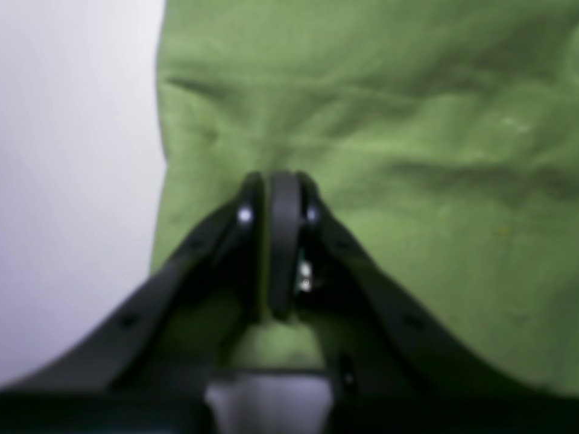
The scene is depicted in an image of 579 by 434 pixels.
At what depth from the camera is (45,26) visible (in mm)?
103

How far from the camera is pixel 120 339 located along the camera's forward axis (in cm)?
5.6

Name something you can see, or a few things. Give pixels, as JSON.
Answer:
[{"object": "cloth", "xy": [423, 181]}]

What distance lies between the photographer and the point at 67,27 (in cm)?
10.5

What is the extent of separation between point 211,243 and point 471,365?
0.06 m

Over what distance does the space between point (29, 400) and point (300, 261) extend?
0.236 feet

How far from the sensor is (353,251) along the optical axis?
0.282 ft

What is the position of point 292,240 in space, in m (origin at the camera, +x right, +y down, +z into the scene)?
(0.001, 0.007, 0.096)

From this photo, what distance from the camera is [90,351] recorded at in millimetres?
53

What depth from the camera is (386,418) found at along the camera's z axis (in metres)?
0.04

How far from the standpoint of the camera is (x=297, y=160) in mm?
121

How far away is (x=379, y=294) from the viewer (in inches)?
2.80

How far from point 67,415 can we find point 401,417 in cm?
3.9

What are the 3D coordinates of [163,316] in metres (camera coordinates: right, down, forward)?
(-0.025, 0.020, 0.063)
